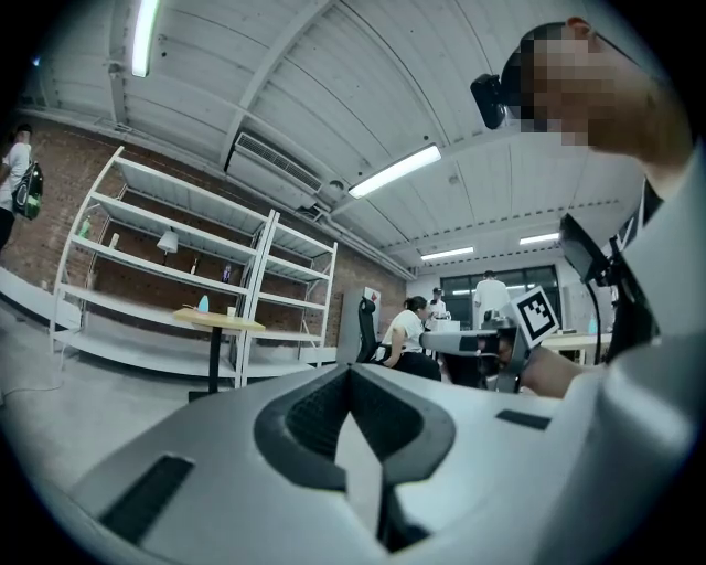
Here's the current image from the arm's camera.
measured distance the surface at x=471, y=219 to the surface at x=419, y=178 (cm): 150.8
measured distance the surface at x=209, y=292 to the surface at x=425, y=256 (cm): 414.9
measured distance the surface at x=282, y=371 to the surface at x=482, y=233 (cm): 411.2
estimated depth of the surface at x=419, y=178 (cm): 211.8
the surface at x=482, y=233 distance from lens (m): 2.755
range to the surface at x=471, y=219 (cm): 273.3
